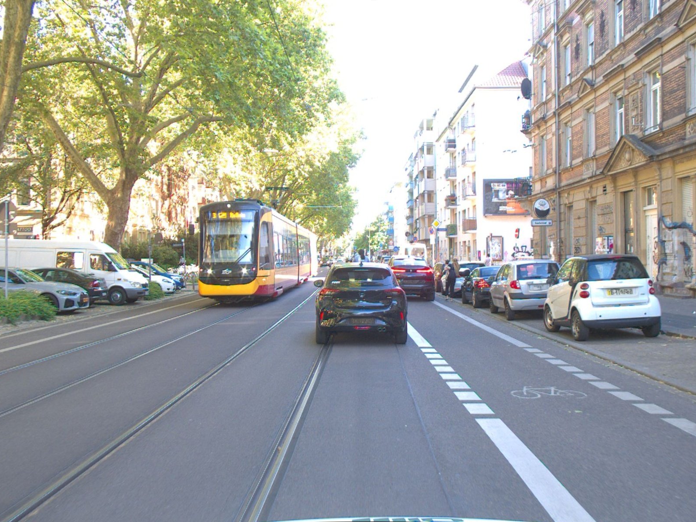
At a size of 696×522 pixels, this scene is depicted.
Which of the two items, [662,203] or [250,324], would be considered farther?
[662,203]

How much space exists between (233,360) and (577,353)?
221 inches

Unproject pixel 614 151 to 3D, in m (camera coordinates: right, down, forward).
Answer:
(10.08, -3.95, 26.26)

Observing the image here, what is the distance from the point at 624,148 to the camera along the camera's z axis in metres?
25.8

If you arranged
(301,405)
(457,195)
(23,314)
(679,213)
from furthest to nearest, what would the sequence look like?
(457,195) → (679,213) → (23,314) → (301,405)

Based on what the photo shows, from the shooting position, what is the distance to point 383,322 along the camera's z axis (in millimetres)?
12233

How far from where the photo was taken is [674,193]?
882 inches

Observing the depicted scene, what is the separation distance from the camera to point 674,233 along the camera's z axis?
73.6 ft

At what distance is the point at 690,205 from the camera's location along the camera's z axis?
21915mm

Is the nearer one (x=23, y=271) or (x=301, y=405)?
(x=301, y=405)

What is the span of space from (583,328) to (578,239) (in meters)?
20.0

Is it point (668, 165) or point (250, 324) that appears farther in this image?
point (668, 165)

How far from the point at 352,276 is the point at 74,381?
506 cm

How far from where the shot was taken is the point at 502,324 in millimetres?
17084

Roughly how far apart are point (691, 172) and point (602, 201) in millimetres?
7294

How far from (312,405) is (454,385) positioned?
6.65ft

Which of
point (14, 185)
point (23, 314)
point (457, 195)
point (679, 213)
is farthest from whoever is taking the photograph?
point (457, 195)

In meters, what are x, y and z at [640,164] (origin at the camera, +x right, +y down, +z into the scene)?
(10.37, -3.25, 24.57)

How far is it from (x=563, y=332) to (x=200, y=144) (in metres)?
32.1

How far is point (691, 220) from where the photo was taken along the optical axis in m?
21.9

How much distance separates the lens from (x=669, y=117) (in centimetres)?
2263

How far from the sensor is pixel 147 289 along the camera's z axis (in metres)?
29.1

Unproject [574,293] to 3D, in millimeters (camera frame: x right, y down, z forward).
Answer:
(4368, 607, 13421)
